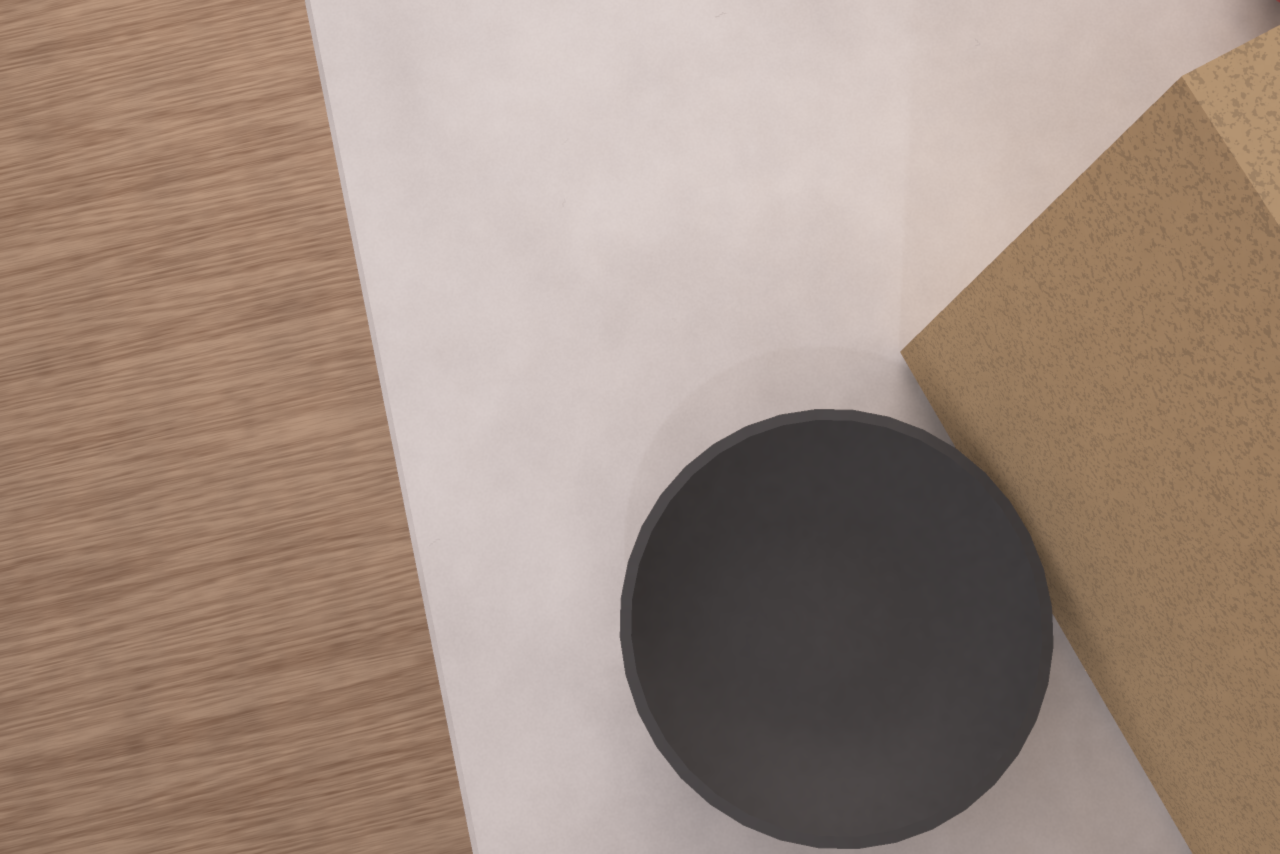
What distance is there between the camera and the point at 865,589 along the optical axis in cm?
30.7

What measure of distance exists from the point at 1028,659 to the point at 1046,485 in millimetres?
50

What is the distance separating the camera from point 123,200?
1020 mm

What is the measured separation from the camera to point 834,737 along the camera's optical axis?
0.300 meters

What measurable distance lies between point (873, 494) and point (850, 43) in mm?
140

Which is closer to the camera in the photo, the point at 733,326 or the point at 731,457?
the point at 731,457

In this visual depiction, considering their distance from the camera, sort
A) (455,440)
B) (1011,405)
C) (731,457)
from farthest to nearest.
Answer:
1. (455,440)
2. (731,457)
3. (1011,405)

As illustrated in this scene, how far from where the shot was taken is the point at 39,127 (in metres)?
1.031

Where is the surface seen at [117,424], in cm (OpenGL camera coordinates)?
(-47.0, 0.2, -98.6)

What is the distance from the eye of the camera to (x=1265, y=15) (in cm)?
33.9

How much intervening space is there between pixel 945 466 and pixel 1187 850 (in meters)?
0.125

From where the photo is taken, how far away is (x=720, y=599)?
30.7 cm

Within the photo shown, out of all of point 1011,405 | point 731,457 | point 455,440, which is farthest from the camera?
point 455,440

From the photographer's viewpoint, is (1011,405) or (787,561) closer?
(1011,405)

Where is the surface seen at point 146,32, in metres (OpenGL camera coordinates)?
(-0.470, 0.376, -1.046)

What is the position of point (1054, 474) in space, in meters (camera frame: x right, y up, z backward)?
(0.098, -0.011, -0.260)

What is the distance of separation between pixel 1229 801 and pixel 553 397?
0.657 feet

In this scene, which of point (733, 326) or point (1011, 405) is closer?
point (1011, 405)

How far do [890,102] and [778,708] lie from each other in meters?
0.183

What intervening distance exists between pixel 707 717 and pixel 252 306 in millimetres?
821

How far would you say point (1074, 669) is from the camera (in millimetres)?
308

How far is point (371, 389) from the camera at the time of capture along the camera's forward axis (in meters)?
0.991

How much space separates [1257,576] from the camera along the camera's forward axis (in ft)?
0.651
